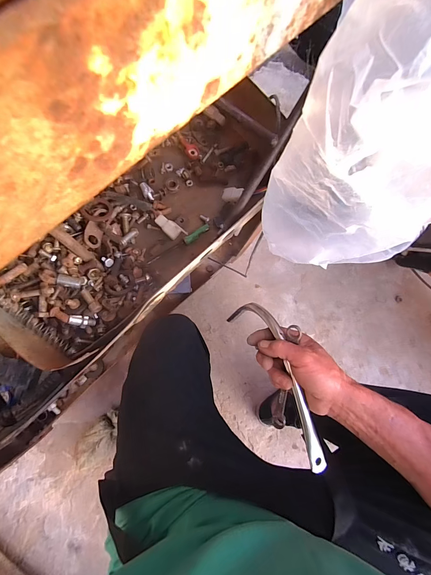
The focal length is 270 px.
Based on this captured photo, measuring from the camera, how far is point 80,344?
0.293 meters

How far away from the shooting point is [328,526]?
37.1 centimetres

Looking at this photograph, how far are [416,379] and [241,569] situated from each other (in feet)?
2.649

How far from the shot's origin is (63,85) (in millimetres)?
42

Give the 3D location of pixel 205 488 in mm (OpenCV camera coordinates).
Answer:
(-16, 301, 412)

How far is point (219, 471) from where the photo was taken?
42.8 cm

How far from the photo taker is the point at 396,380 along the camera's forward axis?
0.813m

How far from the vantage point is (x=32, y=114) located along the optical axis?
0.137 feet

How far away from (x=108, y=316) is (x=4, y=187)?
0.267m

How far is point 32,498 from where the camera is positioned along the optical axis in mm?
687

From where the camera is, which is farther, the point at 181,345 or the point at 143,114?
the point at 181,345

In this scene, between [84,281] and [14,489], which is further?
[14,489]

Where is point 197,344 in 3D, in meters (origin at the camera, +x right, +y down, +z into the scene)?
(-0.037, 0.116, 0.561)

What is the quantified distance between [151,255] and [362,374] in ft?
2.505

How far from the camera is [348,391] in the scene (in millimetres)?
326

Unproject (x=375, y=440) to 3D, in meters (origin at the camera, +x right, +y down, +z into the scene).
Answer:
(0.188, 0.180, 0.323)

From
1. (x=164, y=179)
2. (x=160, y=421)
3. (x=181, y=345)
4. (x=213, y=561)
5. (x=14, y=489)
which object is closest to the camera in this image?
(x=213, y=561)

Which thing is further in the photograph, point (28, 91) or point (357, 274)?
point (357, 274)

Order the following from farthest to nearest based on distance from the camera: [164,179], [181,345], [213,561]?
[181,345] > [164,179] > [213,561]

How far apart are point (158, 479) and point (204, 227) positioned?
40.2 centimetres

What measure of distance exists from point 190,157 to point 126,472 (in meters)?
0.505

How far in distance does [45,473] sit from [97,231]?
0.728 m

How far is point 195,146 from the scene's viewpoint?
1.119 ft
